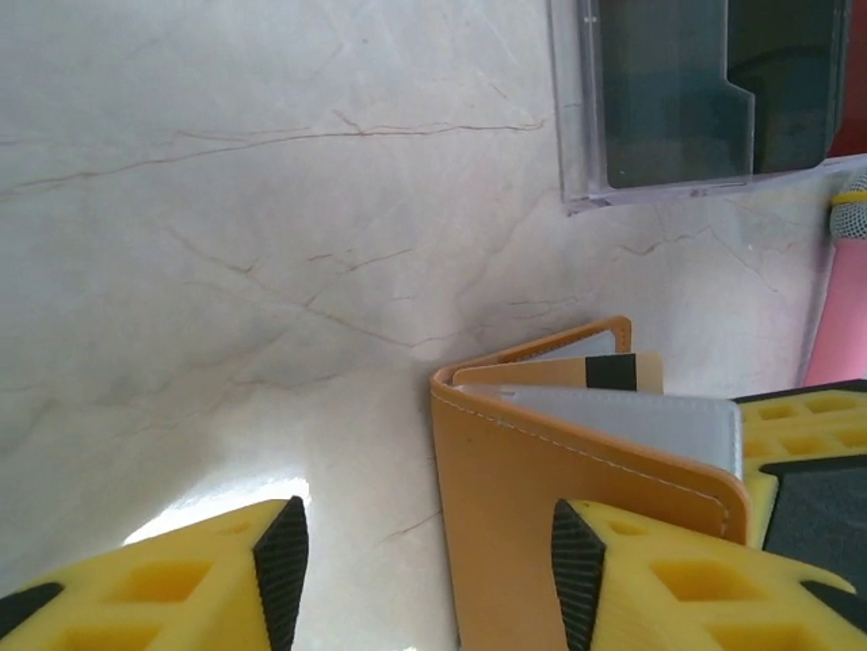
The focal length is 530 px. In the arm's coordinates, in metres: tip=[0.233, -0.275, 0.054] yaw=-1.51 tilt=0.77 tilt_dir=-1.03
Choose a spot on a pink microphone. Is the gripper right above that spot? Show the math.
Pink microphone: pixel (837, 358)
Spot straight below the gripper: (321, 466)
Gap right in the picture ≈ 0.312 m
Gap up in the picture ≈ -0.011 m (measured in the arm's xy plane; from this camera angle, the point appears above the landing spot)
Picture right, in the arm's axes = (cos(yaw), sin(yaw)) = (cos(-1.51), sin(-1.51)) = (0.061, -0.998)
Picture up, in the arm's axes = (-sin(yaw), cos(yaw)) = (0.998, 0.061)
Move = gap right * picture right + gap up * picture up = 0.312 * (0.061, -0.998) + (-0.011) * (0.998, 0.061) = (0.008, -0.312) m
New position = tip + move = (0.233, -0.275) + (0.008, -0.312) = (0.241, -0.587) m
Length of the move = sqrt(0.008^2 + (-0.312)^2) = 0.312 m
Lined up (within 0.02 m)? 0.312 >= 0.02, so no
